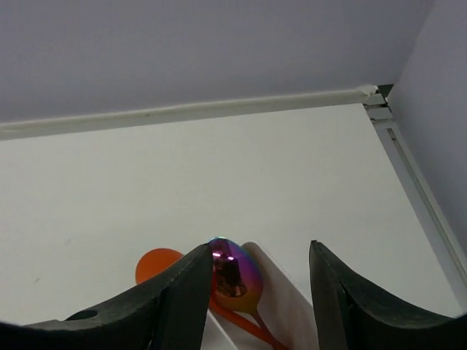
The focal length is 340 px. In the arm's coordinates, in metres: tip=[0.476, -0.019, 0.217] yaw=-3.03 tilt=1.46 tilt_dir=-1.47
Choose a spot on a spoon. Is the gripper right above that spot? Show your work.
Spoon: at (236, 275)
Spot straight below the gripper: (254, 303)
Error right in the picture ≈ -0.012 m
Error up in the picture ≈ 0.011 m
Picture right, in the arm's axes = (cos(yaw), sin(yaw)) = (cos(-3.03), sin(-3.03)) = (-0.994, -0.111)
Picture up, in the arm's axes = (-sin(yaw), cos(yaw)) = (0.111, -0.994)
Move = error right × picture right + error up × picture up = -0.012 × (-0.994, -0.111) + 0.011 × (0.111, -0.994) = (0.013, -0.010) m
Goal = tip + move = (0.476, -0.019) + (0.013, -0.010) = (0.489, -0.029) m
Distance to move = √(0.013² + (-0.010)²) = 0.016 m
Lined up (within 0.02 m)? 0.016 < 0.02, so yes
